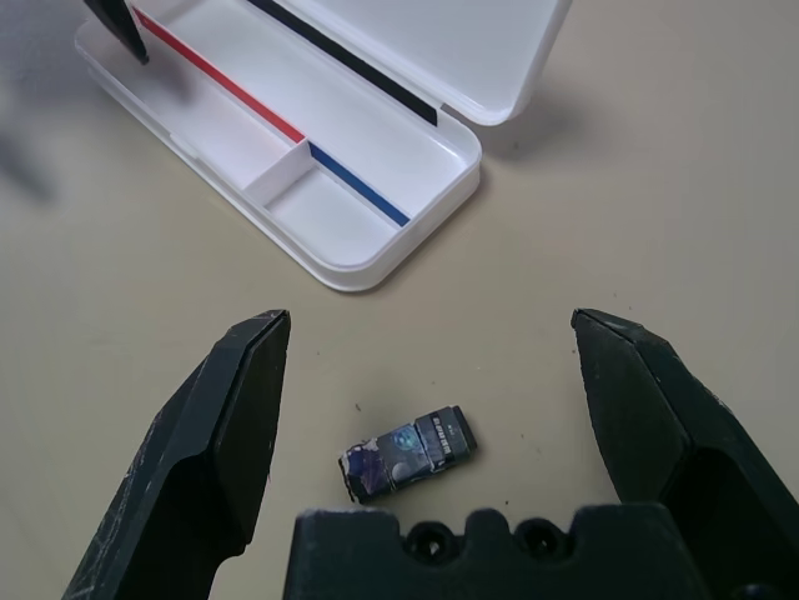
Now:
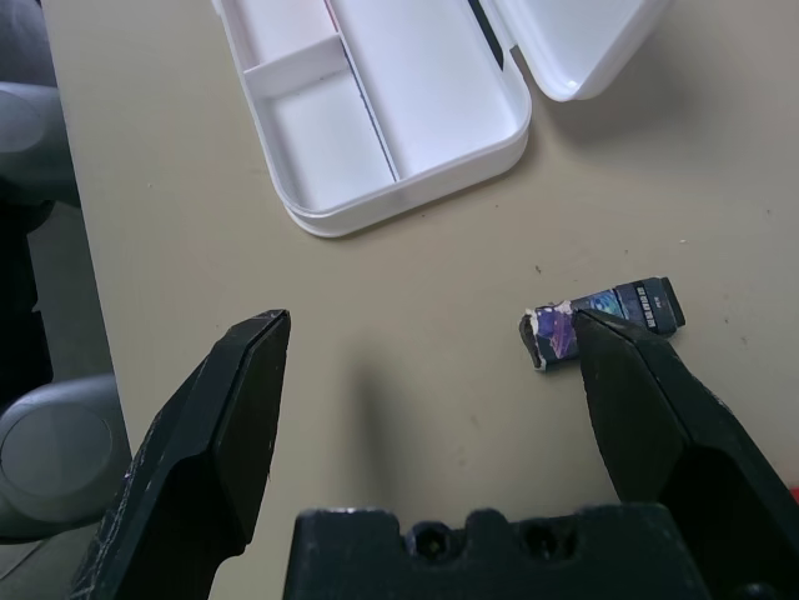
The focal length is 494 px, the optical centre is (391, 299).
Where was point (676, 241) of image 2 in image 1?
[469, 370]
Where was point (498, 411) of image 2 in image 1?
hidden
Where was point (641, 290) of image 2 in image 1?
[435, 421]
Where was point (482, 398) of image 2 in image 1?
hidden
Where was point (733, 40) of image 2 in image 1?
[495, 201]
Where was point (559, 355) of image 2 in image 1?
[369, 491]
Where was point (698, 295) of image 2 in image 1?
[492, 416]
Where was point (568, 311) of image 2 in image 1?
[374, 449]
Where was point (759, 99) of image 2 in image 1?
[520, 245]
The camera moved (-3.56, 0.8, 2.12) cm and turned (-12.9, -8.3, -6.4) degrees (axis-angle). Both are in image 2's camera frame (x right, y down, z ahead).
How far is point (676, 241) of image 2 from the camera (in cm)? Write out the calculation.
In image 1: (469, 370)
Lens distortion: small
Corrected for the turn = (469, 370) rotated by (12.9, 8.3, 6.4) degrees = (541, 271)
Parallax in x = 541 - 676 = -135 px
Pixels from centre = 541 - 391 = 150 px
Depth = (focal length · move right - pixels from centre · move ahead) / parallax = (494 · (-3.56) - 150 · 2.12) / (-135) = (-1758.64 - 318) / (-135) = -2076.64 / (-135) = 15.4 cm
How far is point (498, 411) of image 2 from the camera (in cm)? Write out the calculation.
In image 1: hidden, so can't triangulate
Depth by eye ≈ 14.7 cm
